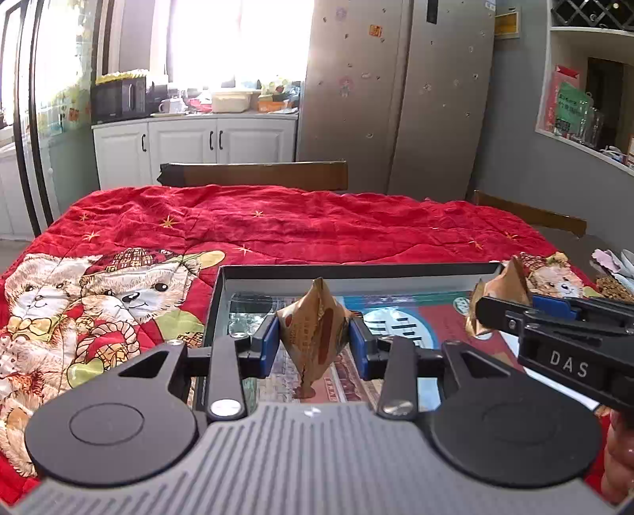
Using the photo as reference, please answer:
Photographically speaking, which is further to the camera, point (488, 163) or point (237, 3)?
point (237, 3)

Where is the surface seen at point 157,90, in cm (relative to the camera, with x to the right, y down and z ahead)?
(-101.4, -104.9, 151.8)

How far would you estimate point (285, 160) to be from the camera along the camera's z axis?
64.50 inches

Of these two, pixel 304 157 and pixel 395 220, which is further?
pixel 304 157

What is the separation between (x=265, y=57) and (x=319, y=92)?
91.9 cm

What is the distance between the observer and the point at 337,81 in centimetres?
113.3

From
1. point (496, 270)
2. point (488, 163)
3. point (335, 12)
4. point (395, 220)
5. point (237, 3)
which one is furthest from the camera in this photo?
point (237, 3)

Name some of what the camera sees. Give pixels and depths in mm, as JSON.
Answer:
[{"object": "brown pyramid-shaped snack packet", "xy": [315, 329], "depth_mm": 134}, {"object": "shallow black tray", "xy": [357, 271], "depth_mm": 281}]

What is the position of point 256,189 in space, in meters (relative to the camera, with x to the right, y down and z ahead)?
(-0.099, -0.108, 0.500)

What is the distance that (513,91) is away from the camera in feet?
3.39

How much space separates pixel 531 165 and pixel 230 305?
135.0 centimetres

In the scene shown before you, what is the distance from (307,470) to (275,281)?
0.23m

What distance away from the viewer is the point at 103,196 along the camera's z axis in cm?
43.3

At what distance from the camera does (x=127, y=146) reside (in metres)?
1.50

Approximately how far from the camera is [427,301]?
11.33 inches

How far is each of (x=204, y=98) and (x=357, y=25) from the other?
1.11 metres

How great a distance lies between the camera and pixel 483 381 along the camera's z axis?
0.209 ft

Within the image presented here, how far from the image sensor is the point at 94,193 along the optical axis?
454mm
